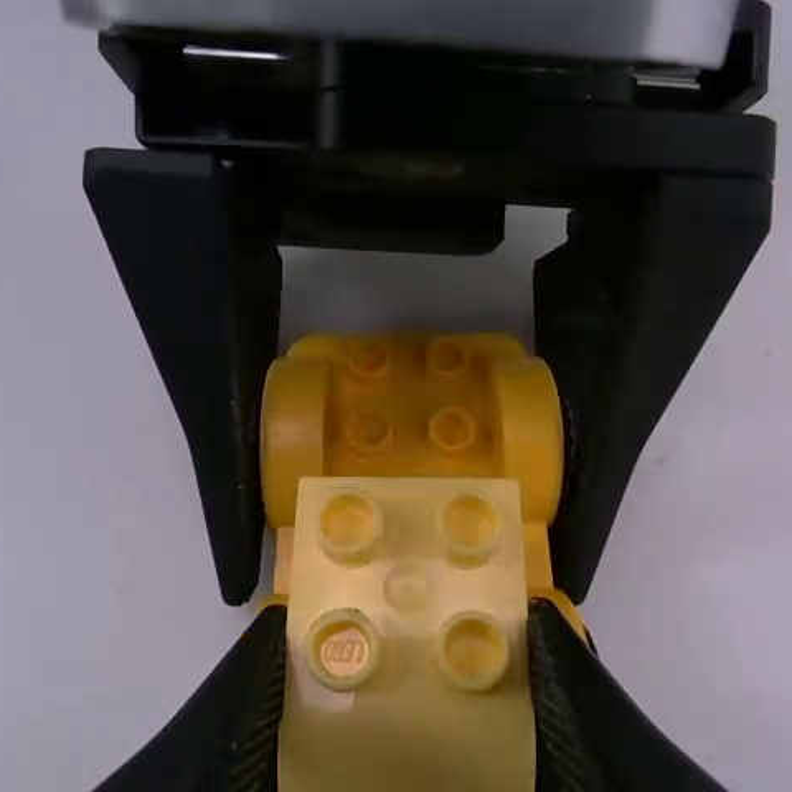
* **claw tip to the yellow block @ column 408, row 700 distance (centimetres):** 1.4
